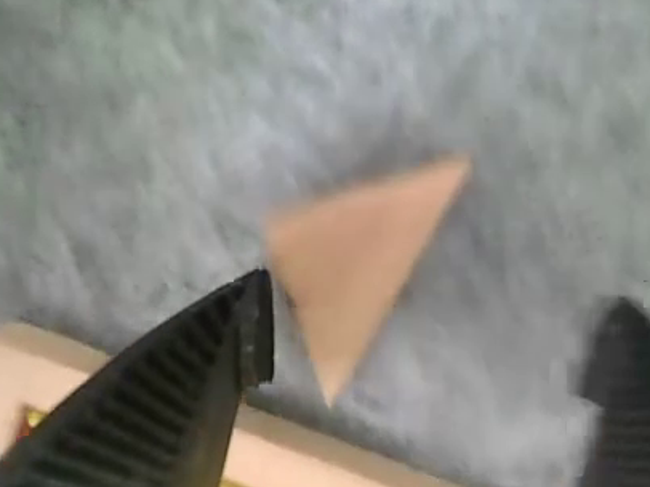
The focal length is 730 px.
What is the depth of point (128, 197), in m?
0.126
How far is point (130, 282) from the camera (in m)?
0.130
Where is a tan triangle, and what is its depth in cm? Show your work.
Pixel: (345, 252)
Endpoints: (280, 213), (403, 284)
Size in pixels = sqrt((403 - 280)^2 + (284 - 213)^2) = 142 px
True size ≈ 2.5 cm
Depth = focal length * true size / size in pixels = 730 * 2.5 / 142 = 12.9 cm
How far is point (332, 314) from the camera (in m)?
0.129
